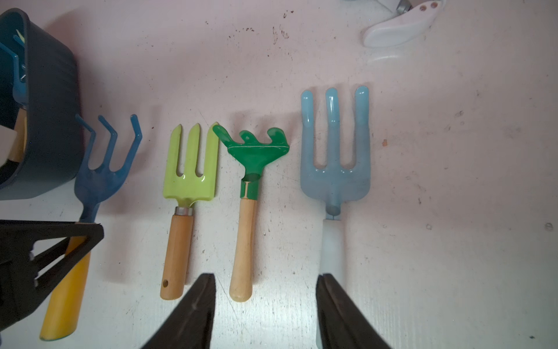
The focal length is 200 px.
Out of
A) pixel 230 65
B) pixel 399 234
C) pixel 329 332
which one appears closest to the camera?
pixel 329 332

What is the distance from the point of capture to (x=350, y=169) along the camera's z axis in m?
0.19

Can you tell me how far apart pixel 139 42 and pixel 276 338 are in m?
0.41

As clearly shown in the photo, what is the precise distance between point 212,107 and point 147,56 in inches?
5.58

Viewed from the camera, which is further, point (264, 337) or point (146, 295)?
point (146, 295)

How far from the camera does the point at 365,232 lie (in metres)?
0.18

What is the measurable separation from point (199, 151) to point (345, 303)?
0.710 feet

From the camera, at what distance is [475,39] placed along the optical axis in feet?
0.59

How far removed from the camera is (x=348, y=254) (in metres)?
0.18

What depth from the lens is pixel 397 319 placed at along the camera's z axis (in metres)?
0.17

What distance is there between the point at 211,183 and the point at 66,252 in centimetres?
16.0

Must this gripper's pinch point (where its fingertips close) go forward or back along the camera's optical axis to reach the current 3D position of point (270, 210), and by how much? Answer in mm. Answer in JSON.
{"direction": "forward", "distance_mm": 114}

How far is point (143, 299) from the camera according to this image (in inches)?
9.22

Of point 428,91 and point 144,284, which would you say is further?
point 144,284

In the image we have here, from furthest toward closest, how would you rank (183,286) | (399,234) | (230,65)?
(230,65), (183,286), (399,234)

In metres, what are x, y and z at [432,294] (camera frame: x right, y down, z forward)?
(0.136, 0.094, 0.164)

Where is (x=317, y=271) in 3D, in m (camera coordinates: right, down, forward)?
(0.045, 0.088, 0.189)

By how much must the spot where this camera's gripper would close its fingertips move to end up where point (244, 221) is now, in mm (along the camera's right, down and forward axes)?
(-27, -7, 100)

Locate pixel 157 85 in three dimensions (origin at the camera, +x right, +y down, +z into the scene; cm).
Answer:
(-16.0, -11.6, 27.4)

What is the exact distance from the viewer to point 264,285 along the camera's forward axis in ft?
0.66

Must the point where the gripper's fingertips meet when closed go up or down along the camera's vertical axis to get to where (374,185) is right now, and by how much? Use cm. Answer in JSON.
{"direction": "up", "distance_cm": 4.0}

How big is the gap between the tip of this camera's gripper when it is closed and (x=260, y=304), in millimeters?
127

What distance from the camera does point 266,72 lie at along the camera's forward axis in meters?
0.23

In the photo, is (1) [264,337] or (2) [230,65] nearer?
(1) [264,337]

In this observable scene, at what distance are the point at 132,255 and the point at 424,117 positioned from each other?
1.170ft

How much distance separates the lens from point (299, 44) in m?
0.23

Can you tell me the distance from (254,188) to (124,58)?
0.953 feet
